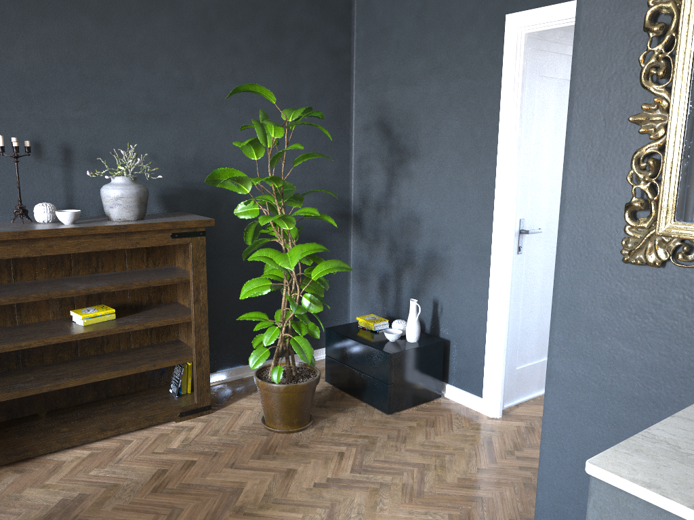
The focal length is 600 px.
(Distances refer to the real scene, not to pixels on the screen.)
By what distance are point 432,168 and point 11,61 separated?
2.40m

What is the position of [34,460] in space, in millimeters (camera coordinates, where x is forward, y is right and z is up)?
(3022, -1570, -962)

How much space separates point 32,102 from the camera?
3128 mm

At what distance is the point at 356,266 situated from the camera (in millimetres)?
4538

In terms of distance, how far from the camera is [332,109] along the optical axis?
14.0ft

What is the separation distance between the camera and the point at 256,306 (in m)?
4.15

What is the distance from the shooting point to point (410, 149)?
394cm

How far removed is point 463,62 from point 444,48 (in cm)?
19

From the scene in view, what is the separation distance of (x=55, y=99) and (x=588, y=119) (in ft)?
8.92

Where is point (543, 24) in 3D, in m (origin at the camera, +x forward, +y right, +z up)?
(3.05, 1.00, 1.25)

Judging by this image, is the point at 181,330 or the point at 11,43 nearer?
the point at 11,43

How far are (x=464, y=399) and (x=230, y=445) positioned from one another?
1.48m

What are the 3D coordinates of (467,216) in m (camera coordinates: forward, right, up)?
(3.61, 0.73, 0.32)

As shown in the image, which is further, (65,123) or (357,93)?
(357,93)

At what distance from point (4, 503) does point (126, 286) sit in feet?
3.73

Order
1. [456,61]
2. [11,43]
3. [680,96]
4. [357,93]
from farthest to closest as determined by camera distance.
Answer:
[357,93], [456,61], [11,43], [680,96]

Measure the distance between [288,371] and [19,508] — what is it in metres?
1.41

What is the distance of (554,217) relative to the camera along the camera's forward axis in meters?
3.74

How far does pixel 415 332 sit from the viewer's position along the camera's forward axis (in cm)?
370

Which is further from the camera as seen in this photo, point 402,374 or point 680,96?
point 402,374

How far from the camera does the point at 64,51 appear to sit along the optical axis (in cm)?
318

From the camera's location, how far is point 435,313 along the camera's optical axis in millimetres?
3923

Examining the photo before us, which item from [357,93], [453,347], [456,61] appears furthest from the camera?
[357,93]
